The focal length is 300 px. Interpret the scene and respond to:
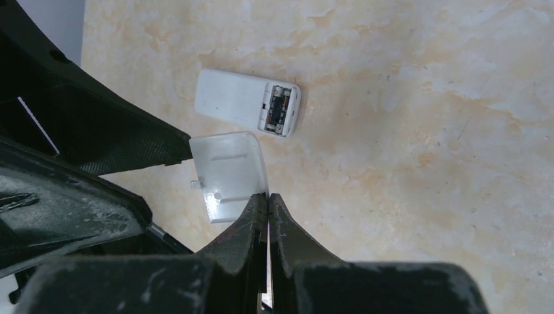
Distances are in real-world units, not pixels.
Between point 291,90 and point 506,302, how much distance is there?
9.35 inches

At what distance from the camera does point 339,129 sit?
271mm

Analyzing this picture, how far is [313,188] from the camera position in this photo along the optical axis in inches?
11.40

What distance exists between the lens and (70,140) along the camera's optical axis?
0.14 m

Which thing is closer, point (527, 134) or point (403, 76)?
point (527, 134)

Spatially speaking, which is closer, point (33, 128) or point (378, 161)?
point (33, 128)

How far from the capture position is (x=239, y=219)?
105 mm

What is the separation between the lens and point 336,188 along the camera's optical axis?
27.6cm

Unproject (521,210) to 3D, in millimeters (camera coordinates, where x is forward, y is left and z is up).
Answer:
(203, -170, -37)

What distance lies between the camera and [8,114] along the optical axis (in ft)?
0.45

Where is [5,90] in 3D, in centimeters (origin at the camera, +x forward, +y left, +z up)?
(13.0, 12.2, 3.0)

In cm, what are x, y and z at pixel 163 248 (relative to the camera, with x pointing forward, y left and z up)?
(41.8, 16.2, -13.0)

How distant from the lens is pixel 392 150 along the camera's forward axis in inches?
9.74

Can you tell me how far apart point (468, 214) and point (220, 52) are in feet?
0.96

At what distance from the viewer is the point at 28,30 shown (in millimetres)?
135

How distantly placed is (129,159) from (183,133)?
31 millimetres

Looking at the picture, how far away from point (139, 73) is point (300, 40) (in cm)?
26.7

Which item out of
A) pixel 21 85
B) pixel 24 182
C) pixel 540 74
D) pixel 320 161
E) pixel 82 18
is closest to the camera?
pixel 24 182

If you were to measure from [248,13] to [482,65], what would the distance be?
228mm

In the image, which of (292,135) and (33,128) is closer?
(33,128)

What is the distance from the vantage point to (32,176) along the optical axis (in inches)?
3.84

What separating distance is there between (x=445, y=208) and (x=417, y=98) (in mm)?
89

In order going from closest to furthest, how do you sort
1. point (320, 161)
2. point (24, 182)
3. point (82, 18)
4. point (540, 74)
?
point (24, 182)
point (540, 74)
point (320, 161)
point (82, 18)
